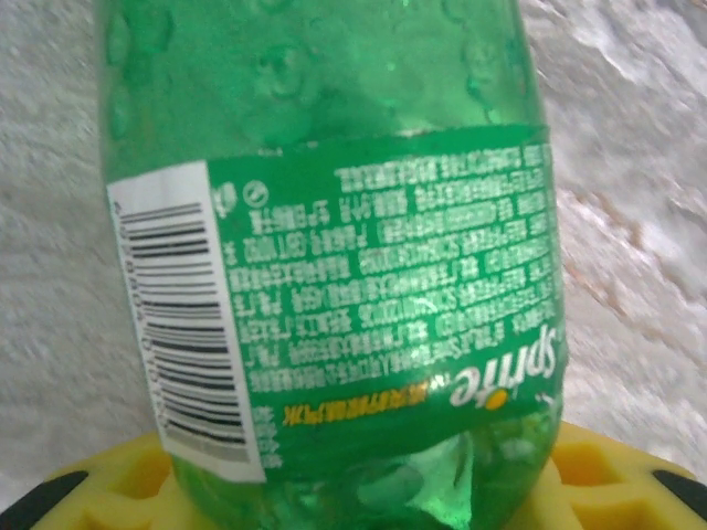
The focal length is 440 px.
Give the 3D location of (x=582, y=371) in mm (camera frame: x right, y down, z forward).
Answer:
(61, 29, 116)

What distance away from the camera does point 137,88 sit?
2.16 inches

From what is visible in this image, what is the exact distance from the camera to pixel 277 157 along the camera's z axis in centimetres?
4.8

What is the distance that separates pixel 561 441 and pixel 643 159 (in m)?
0.090

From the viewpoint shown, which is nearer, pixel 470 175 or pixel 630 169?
pixel 470 175

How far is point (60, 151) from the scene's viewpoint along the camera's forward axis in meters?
0.089

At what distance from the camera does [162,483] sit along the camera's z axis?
0.210 ft

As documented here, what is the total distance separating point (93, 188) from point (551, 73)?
0.377ft

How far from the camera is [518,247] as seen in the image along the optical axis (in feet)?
0.184

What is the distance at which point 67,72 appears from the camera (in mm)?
90

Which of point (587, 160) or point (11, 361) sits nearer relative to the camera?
point (11, 361)

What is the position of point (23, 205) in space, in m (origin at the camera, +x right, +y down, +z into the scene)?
(-0.069, -0.012, 0.088)

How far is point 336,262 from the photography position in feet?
0.161

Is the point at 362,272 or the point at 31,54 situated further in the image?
the point at 31,54

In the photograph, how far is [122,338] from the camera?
0.092m

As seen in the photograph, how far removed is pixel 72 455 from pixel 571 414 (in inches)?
4.74
